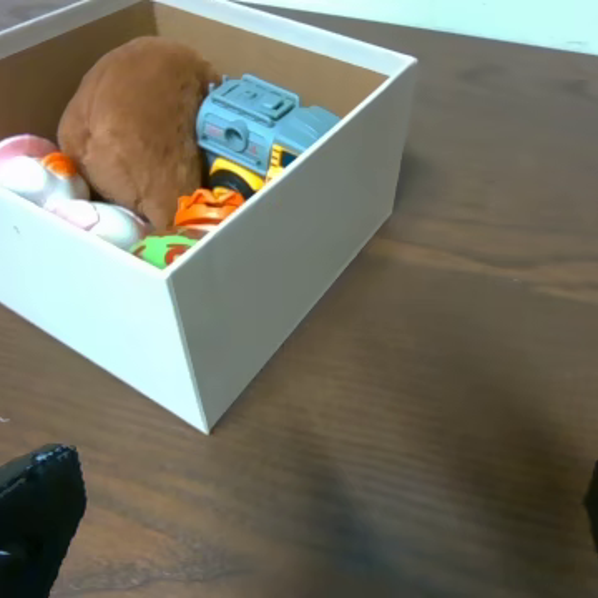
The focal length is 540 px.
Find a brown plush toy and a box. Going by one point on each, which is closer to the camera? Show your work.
Brown plush toy: pixel (127, 125), depth ≈ 27.3 cm
Box: pixel (181, 326), depth ≈ 18.3 cm
Depths: 18.3 < 27.3
Closer to the camera: box
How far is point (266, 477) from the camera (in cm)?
22.9
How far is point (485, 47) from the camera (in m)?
0.53
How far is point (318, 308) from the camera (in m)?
0.29
